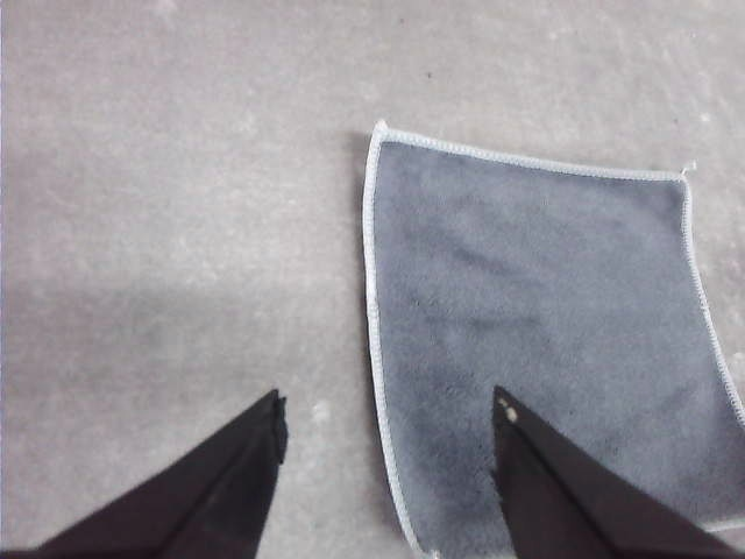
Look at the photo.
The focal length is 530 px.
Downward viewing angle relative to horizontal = 61 degrees
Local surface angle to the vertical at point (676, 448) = 87 degrees
